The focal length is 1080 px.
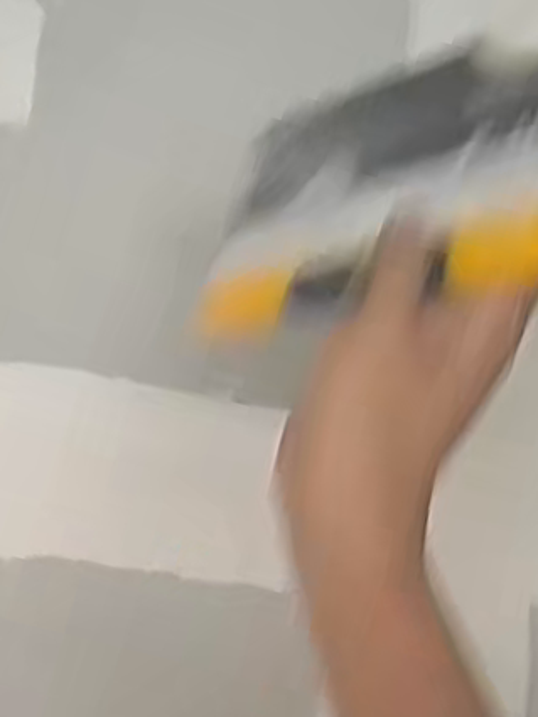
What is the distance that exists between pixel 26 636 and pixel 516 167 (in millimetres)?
723

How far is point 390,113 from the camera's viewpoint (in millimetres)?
492

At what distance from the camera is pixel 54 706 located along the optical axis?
0.99m

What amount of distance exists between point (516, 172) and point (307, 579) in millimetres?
173

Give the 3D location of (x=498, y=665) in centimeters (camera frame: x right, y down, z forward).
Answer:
(18.0, 24.0, 85.6)

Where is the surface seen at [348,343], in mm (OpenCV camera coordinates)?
(29, -6, 390)

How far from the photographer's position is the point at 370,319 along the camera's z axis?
15.42 inches

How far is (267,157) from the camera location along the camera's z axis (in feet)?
1.84

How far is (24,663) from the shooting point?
3.215 feet

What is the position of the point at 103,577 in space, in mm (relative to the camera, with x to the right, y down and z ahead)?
(-148, 197, 988)

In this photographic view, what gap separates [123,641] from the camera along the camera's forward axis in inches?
39.53

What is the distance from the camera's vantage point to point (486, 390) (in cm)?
40.3

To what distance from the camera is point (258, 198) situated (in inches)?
22.02

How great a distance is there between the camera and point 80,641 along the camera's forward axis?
39.18 inches

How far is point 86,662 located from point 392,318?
70.6 cm

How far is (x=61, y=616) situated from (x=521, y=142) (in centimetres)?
71.3
